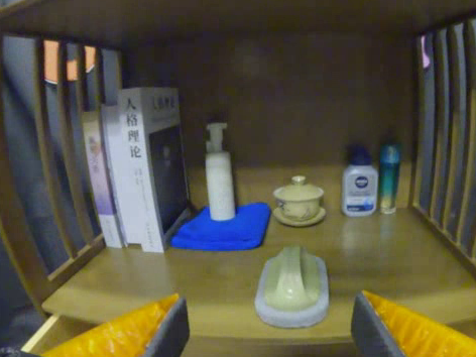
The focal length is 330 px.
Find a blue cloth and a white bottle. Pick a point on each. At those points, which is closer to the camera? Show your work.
Blue cloth: at (207, 235), depth ≈ 48.2 cm
White bottle: at (359, 174), depth ≈ 55.5 cm
Compare the depths: 48.2 < 55.5
Closer: blue cloth
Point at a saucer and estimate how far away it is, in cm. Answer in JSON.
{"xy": [278, 215], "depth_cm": 56.5}
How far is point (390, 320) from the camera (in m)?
0.116
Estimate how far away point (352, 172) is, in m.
0.558
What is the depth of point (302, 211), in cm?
52.0
